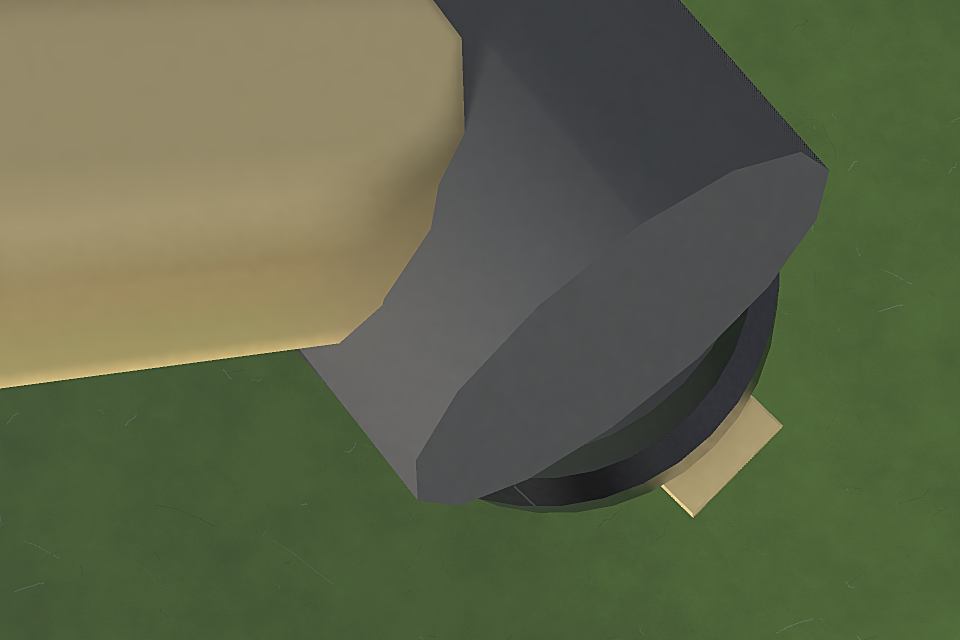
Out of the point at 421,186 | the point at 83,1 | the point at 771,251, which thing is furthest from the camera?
the point at 771,251

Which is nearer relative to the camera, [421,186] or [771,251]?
[421,186]

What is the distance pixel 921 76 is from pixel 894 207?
126 millimetres

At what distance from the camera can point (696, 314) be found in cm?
35.7

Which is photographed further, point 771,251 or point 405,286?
point 771,251

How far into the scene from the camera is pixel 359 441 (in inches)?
77.35

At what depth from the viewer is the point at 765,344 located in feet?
1.635

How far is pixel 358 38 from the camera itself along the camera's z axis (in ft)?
1.030

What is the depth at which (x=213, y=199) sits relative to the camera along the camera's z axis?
298 mm

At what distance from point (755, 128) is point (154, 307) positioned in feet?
0.244

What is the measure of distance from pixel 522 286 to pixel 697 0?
1.917 metres

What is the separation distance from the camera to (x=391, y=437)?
1.099ft

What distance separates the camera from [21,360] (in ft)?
0.964

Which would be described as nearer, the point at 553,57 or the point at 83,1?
the point at 83,1

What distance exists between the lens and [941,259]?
2.133m

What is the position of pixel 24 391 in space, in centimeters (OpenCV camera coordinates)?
(-30.2, 4.7, 193.6)

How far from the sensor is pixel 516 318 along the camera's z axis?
31.7 cm

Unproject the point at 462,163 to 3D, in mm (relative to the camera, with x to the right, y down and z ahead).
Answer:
(-2, -17, 321)

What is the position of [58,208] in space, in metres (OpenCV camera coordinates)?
(-0.041, -0.011, 0.283)

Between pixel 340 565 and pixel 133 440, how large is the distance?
0.161 m

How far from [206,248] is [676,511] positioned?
1699 millimetres

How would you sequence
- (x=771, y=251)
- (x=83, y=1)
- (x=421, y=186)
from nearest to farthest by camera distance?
(x=83, y=1) → (x=421, y=186) → (x=771, y=251)

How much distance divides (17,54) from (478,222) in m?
0.060
